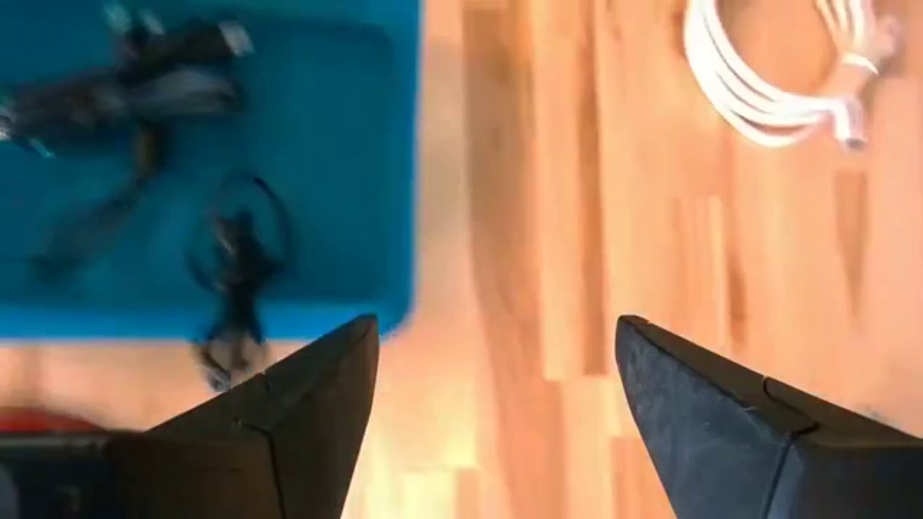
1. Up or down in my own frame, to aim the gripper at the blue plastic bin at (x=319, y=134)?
up
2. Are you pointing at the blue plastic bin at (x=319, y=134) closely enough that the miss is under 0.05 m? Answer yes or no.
no
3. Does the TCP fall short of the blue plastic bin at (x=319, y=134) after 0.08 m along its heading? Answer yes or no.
yes
